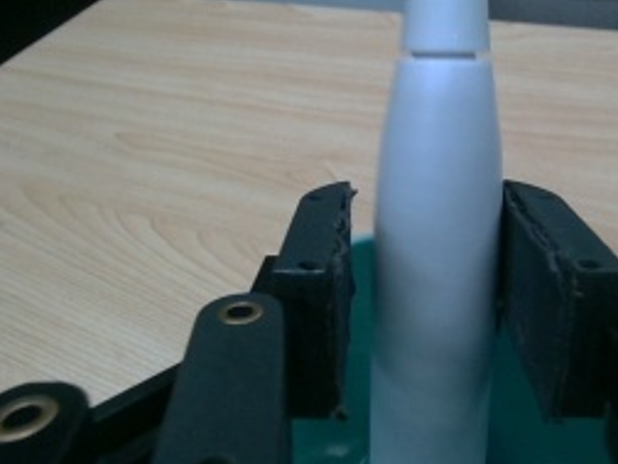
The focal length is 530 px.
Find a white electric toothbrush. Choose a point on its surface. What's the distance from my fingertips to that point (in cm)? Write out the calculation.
Where the fingertips would meet: at (423, 232), depth ≈ 11.2 cm
White electric toothbrush: at (437, 204), depth ≈ 9.0 cm
Ahead = object depth - fingertip depth = 9.0 - 11.2 = -2.2 cm
Right of the fingertips ≈ 0.1 cm
Down from the fingertips ≈ -0.6 cm
Distance = √(ahead² + right² + down²) = √((-2.2)² + 0.1² + (-0.6)²) = 2.3 cm
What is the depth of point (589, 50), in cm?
34.5
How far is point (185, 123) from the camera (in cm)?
32.7
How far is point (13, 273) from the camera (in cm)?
25.4
